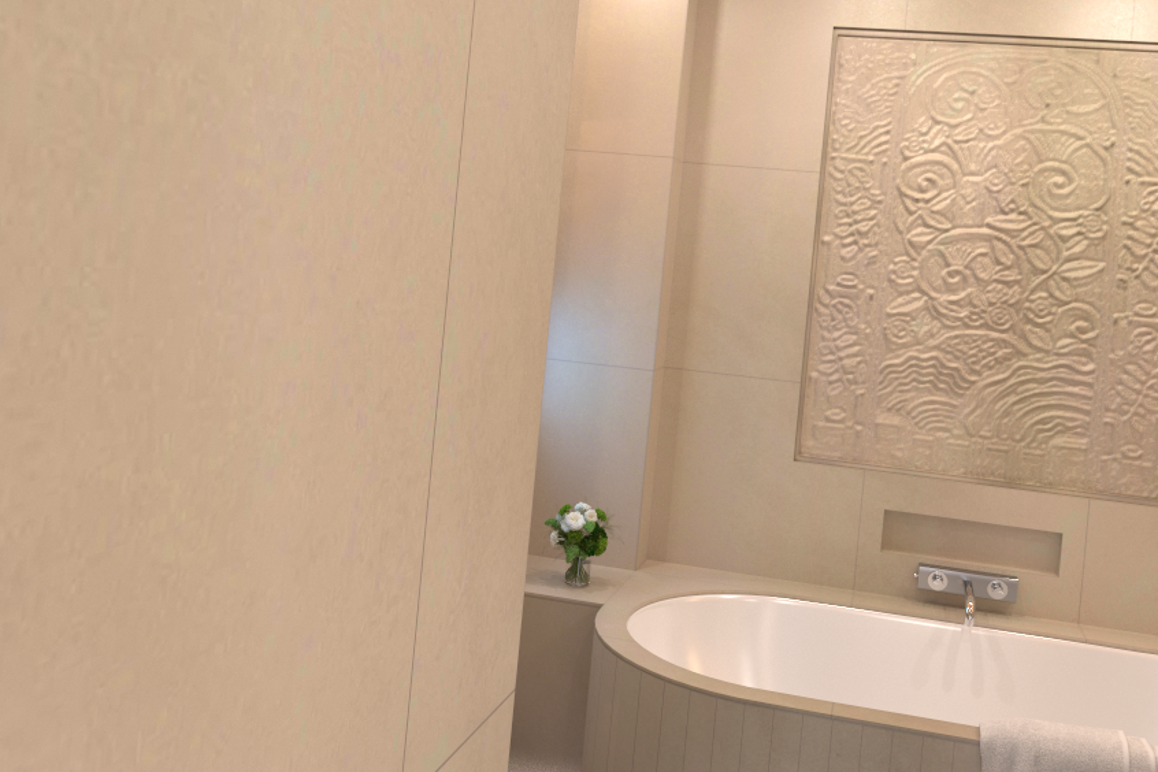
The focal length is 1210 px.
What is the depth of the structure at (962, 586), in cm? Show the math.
Edge pixels: (916, 584), (1017, 598)
True span ≈ 28.7 cm
Span in pixels = √((1017 - 916)² + (598 - 584)²) = 102 px
Distance = focal length × true span / span in pixels = 1210 × 28.7 / 102 = 340.5 cm
